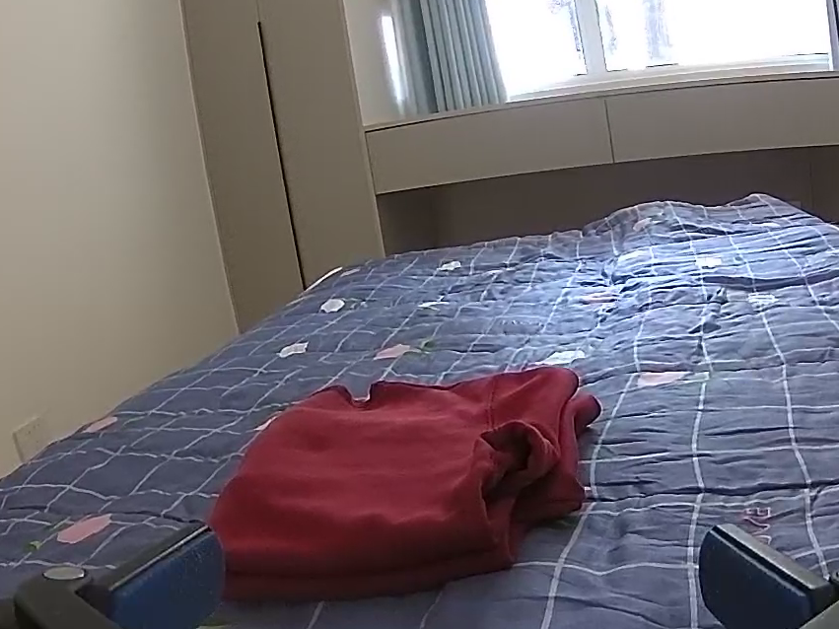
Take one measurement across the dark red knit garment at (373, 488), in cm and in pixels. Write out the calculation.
Real size ≈ 22.1 cm
Edge pixels: (215, 503), (576, 471)
Apparent size = √((576 − 215)² + (503 − 471)²) = 362 px
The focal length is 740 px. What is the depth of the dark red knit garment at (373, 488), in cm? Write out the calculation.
Distance from the camera = focal length × real size / apparent size = 740 × 22.1 / 362 = 45.2 cm
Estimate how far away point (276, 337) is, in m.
1.035
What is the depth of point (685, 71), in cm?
234.2
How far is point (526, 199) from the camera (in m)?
2.188
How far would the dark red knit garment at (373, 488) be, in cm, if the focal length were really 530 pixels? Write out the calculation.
Distance from the camera = focal length × real size / apparent size = 530 × 22.1 / 362 = 32.4 cm
